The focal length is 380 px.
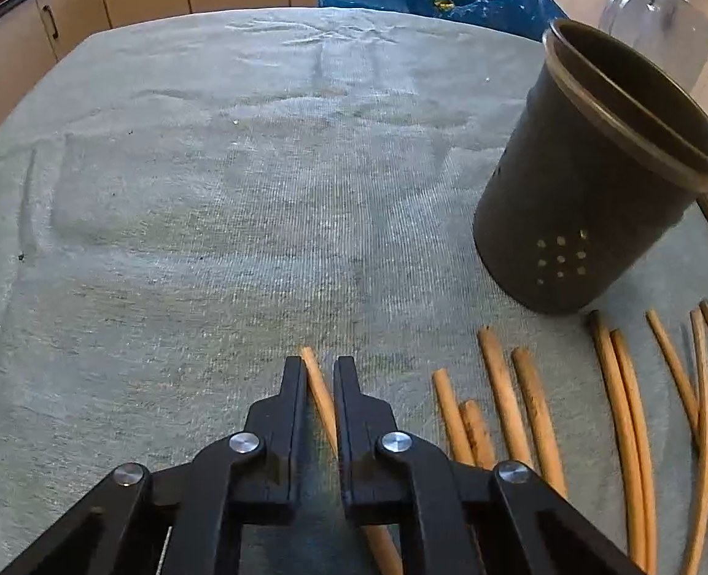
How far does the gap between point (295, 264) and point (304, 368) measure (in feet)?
0.163

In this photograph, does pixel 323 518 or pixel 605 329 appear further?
pixel 605 329

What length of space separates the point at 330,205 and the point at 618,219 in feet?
0.397

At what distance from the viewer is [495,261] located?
15.2cm

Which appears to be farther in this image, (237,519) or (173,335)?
(173,335)

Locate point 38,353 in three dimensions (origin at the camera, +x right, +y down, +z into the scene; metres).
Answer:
(-0.131, 0.030, 0.117)

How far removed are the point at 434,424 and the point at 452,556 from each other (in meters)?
0.076

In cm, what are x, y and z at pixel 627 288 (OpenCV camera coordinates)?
(14.7, 0.2, 16.4)

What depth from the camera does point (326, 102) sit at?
213mm

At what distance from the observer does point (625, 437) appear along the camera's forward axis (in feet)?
0.390

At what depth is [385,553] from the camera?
0.098m

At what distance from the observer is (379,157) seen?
0.623 feet

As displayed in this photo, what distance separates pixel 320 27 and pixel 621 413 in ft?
1.163

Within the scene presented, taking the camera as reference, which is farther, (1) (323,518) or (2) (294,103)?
(2) (294,103)

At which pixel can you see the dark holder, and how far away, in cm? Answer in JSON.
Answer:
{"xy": [593, 181], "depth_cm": 9.5}

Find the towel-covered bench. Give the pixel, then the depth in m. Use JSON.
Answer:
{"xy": [200, 206], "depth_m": 0.163}

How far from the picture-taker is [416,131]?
0.205 metres

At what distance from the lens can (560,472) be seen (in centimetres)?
11.2

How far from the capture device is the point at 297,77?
0.229m
